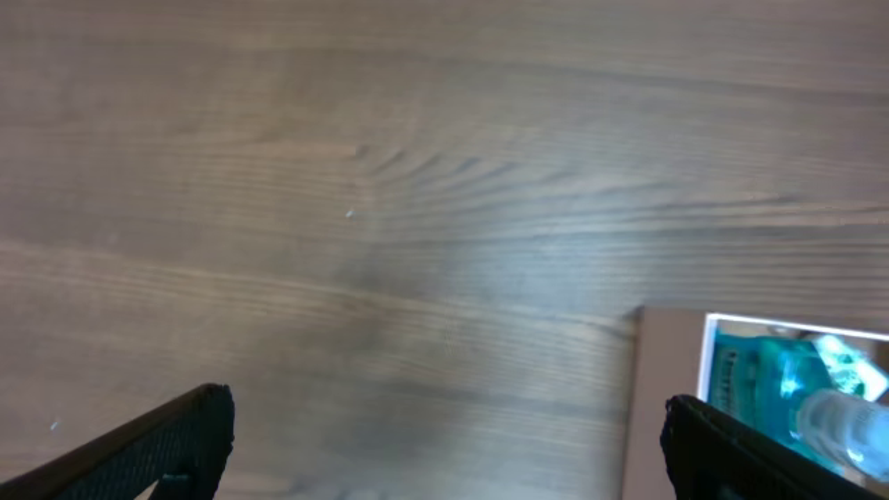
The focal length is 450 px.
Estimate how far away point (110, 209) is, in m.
0.389
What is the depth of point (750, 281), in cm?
36.4
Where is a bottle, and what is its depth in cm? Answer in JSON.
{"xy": [841, 421], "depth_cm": 19.4}
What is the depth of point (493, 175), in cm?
37.9
